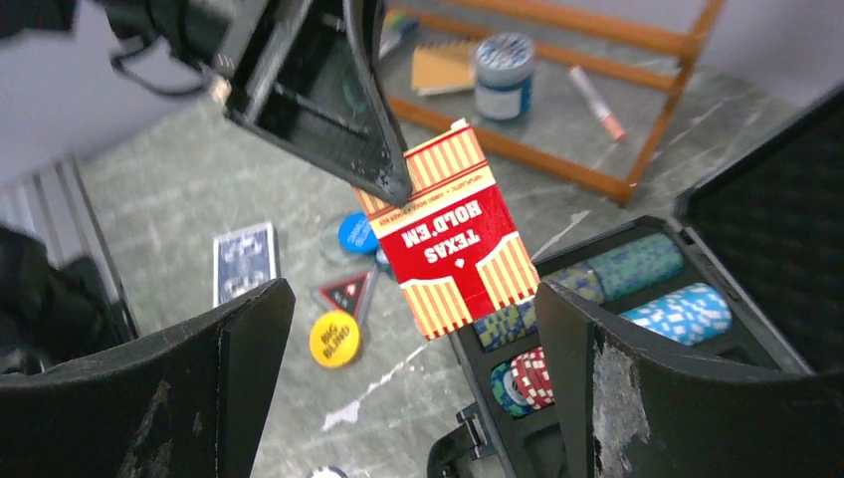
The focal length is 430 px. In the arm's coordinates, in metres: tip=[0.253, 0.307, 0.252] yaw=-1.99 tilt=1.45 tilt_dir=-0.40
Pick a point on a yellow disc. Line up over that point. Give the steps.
Yellow disc: pixel (335, 333)
Spot straight below the gripper: (455, 410)
Error right in the picture ≈ -0.109 m
Error up in the picture ≈ 0.076 m
Picture right, in the arm's axes = (cos(yaw), sin(yaw)) = (cos(-1.99), sin(-1.99)) = (-0.407, -0.913)
Picture up, in the arm's axes = (-sin(yaw), cos(yaw)) = (0.913, -0.407)
Move = error right × picture right + error up × picture up = -0.109 × (-0.407, -0.913) + 0.076 × (0.913, -0.407) = (0.114, 0.069) m
New position = tip + move = (0.253, 0.307) + (0.114, 0.069) = (0.367, 0.376) m
Distance to move = √(0.114² + 0.069²) = 0.133 m
Lined up before moving (within 0.02 m)? 0.133 ≥ 0.02, so no
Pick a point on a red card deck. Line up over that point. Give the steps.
Red card deck: pixel (449, 239)
Spot straight below the gripper: (455, 410)
Error right in the picture ≈ 0.009 m
Error up in the picture ≈ 0.050 m
Picture right, in the arm's axes = (cos(yaw), sin(yaw)) = (cos(-1.99), sin(-1.99)) = (-0.407, -0.913)
Picture up, in the arm's axes = (-sin(yaw), cos(yaw)) = (0.913, -0.407)
Move = error right × picture right + error up × picture up = 0.009 × (-0.407, -0.913) + 0.050 × (0.913, -0.407) = (0.042, -0.029) m
New position = tip + move = (0.253, 0.307) + (0.042, -0.029) = (0.295, 0.278) m
Distance to move = √(0.042² + (-0.029)²) = 0.051 m
Lined up before moving (within 0.02 m)? 0.051 ≥ 0.02, so no
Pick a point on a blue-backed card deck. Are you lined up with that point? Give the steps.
Blue-backed card deck: pixel (244, 246)
Spot straight below the gripper: (455, 410)
Error right in the picture ≈ -0.223 m
Error up in the picture ≈ 0.176 m
Picture right, in the arm's axes = (cos(yaw), sin(yaw)) = (cos(-1.99), sin(-1.99)) = (-0.407, -0.913)
Picture up, in the arm's axes = (-sin(yaw), cos(yaw)) = (0.913, -0.407)
Move = error right × picture right + error up × picture up = -0.223 × (-0.407, -0.913) + 0.176 × (0.913, -0.407) = (0.251, 0.132) m
New position = tip + move = (0.253, 0.307) + (0.251, 0.132) = (0.504, 0.439) m
Distance to move = √(0.251² + 0.132²) = 0.284 m
Lined up (within 0.02 m)? 0.284 ≥ 0.02, so no
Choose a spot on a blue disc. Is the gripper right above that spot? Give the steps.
Blue disc: pixel (355, 234)
Spot straight below the gripper: (455, 410)
Error right in the picture ≈ -0.100 m
Error up in the picture ≈ 0.180 m
Picture right, in the arm's axes = (cos(yaw), sin(yaw)) = (cos(-1.99), sin(-1.99)) = (-0.407, -0.913)
Picture up, in the arm's axes = (-sin(yaw), cos(yaw)) = (0.913, -0.407)
Move = error right × picture right + error up × picture up = -0.100 × (-0.407, -0.913) + 0.180 × (0.913, -0.407) = (0.205, 0.018) m
New position = tip + move = (0.253, 0.307) + (0.205, 0.018) = (0.458, 0.325) m
Distance to move = √(0.205² + 0.018²) = 0.206 m
Lined up (within 0.02 m)? 0.206 ≥ 0.02, so no
